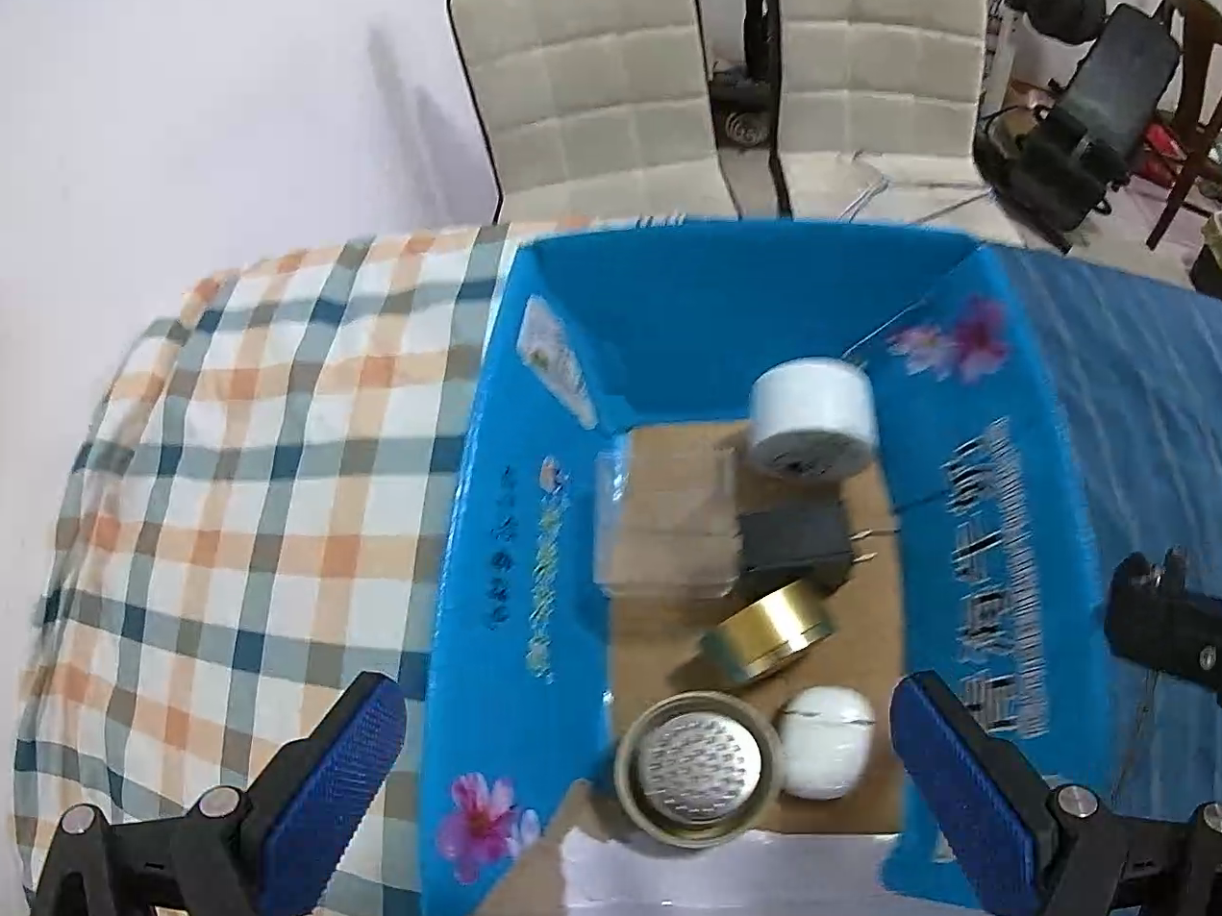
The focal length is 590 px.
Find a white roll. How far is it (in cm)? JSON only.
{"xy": [811, 434], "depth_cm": 27.5}
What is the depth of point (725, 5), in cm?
139.6
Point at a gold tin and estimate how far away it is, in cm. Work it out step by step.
Position in the image: (768, 631)
Edges: (716, 666), (826, 602)
Size in the image = √((826 − 716)² + (666 − 602)²) = 127 px
True size ≈ 5.8 cm
Distance from the camera = focal length × true size ÷ size in the image = 590 × 5.8 ÷ 127 = 26.9 cm
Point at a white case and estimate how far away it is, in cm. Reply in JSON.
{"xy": [826, 742], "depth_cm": 25.1}
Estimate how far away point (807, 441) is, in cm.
28.1
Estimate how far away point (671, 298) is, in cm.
30.3
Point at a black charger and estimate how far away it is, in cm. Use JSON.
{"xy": [792, 545], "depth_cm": 26.5}
